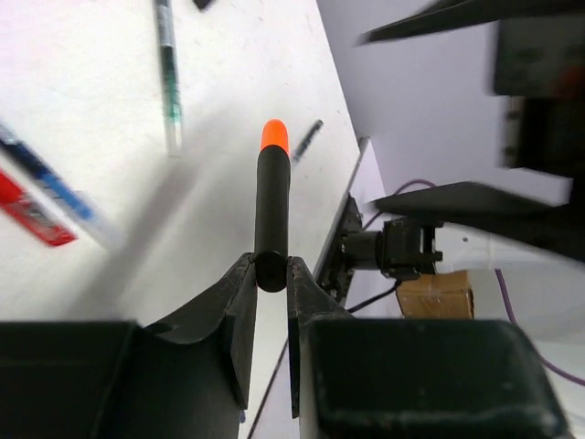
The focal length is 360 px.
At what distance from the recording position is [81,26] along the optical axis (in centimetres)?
22.1

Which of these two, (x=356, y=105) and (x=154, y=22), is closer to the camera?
(x=154, y=22)

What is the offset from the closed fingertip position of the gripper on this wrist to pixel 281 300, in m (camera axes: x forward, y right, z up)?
(0.270, 0.001, -0.074)

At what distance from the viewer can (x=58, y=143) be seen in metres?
0.207

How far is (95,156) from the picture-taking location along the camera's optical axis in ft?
0.741

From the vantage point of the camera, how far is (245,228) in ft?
1.189

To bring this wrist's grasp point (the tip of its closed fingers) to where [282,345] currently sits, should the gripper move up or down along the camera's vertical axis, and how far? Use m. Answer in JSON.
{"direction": "down", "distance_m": 0.126}

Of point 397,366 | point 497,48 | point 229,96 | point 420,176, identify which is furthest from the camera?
point 420,176

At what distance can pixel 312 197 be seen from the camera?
50.3 cm

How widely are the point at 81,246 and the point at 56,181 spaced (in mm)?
41

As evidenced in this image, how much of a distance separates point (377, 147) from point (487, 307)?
0.587m

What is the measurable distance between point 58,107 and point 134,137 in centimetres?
5.3

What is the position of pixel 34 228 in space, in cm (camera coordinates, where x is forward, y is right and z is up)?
(19.0, -13.5, -0.3)

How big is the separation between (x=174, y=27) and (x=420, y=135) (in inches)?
21.83

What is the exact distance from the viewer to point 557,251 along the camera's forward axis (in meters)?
0.162

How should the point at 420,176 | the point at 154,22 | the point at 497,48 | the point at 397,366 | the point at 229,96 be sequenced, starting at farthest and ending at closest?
the point at 420,176 > the point at 229,96 > the point at 154,22 > the point at 497,48 > the point at 397,366

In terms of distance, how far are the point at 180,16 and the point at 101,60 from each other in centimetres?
9.7

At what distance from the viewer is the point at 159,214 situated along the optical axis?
0.269 m

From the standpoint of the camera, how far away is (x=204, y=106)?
1.039ft

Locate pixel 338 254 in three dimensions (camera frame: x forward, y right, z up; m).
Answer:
(0.550, 0.081, -0.049)

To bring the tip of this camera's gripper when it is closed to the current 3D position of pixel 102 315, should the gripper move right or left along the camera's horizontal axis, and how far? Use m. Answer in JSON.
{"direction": "left", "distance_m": 0.110}

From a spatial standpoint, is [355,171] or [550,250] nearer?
[550,250]

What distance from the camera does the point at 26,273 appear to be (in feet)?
0.619

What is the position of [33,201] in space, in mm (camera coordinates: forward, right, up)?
(189, -134, 11)

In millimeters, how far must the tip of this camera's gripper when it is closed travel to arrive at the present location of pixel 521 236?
118

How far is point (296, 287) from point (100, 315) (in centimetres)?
17.4
